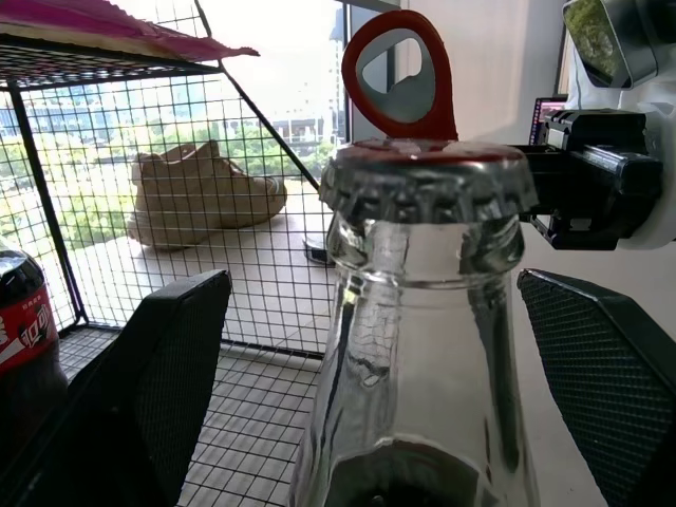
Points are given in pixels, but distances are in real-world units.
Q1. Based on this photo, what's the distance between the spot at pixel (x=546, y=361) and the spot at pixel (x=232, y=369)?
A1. ~0.257 m

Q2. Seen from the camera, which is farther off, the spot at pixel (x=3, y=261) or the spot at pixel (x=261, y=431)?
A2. Looks like the spot at pixel (x=261, y=431).

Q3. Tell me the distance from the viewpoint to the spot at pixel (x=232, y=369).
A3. About 0.307 m from the camera.

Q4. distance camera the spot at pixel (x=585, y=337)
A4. Approximately 0.077 m.

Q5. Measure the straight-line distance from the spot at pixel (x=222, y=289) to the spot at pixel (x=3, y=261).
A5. Close to 0.178 m.

